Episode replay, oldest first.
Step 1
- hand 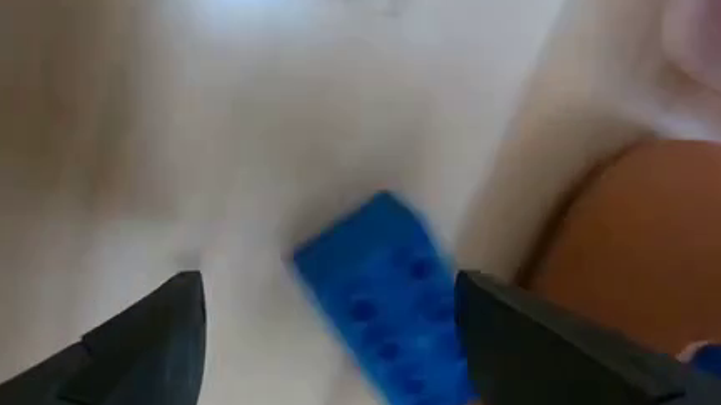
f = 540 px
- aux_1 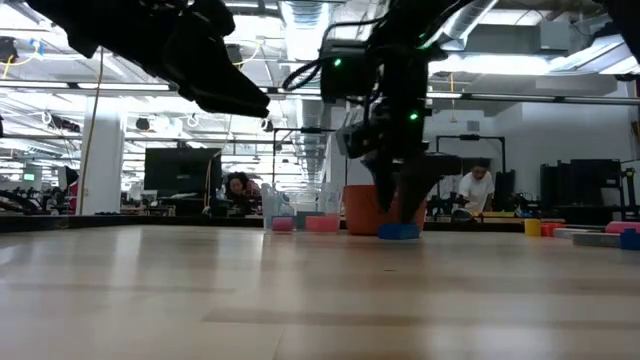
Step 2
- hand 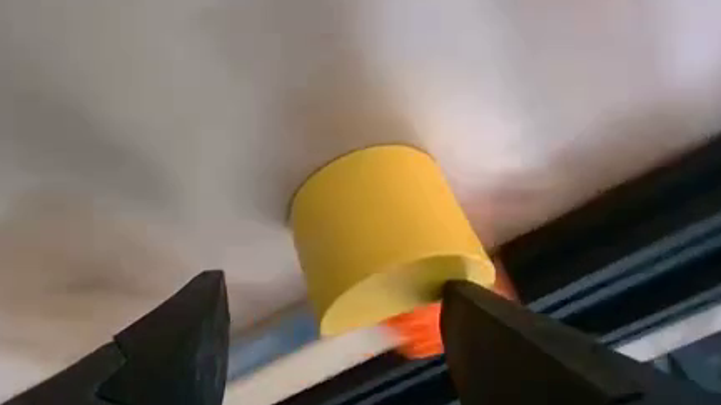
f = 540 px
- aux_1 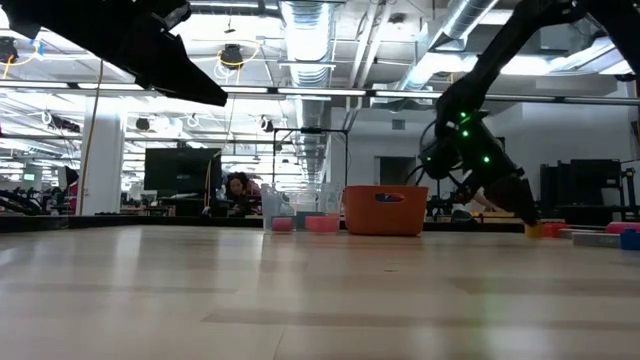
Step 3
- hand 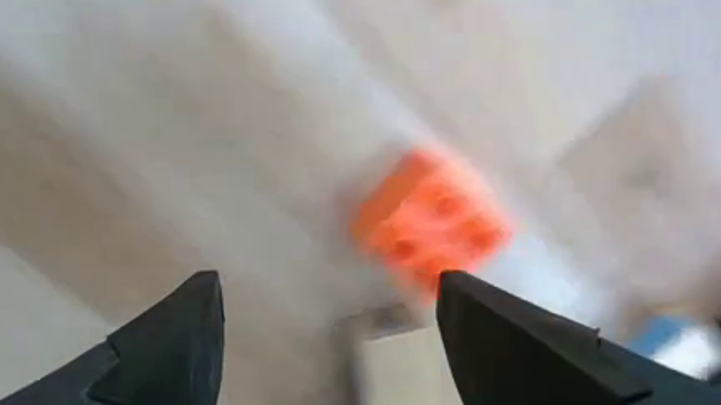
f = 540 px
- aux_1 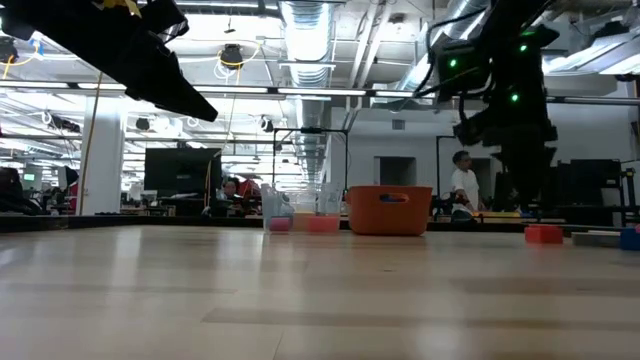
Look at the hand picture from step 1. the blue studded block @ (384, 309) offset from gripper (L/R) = 0.5 in to the right
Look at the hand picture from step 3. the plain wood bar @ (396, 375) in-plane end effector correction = 0.9 in to the right; 2.2 in down
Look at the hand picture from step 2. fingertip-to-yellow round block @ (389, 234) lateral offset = 0.3 in to the right
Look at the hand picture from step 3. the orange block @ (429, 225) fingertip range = 2.0 in
